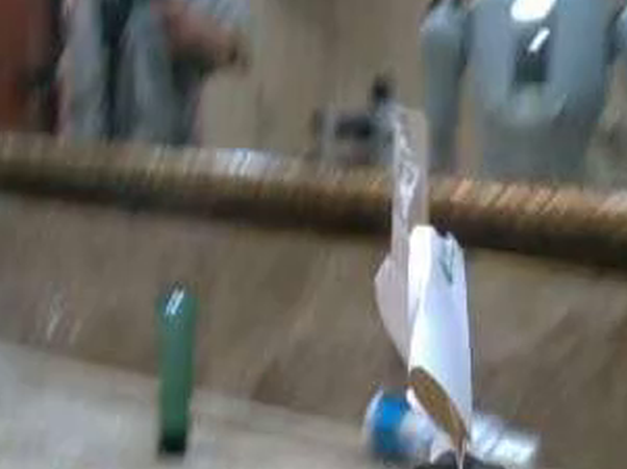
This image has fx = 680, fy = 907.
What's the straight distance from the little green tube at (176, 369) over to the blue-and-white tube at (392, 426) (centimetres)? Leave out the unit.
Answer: 17.1
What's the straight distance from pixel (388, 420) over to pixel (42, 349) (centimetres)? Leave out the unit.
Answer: 42.1
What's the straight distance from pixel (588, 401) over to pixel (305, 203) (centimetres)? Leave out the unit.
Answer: 27.5
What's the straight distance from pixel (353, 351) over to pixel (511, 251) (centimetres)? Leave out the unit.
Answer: 15.8
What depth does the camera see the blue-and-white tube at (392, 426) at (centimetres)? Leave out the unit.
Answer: 54.1
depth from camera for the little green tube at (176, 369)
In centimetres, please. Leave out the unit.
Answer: 54.4
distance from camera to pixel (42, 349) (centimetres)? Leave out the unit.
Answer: 78.1
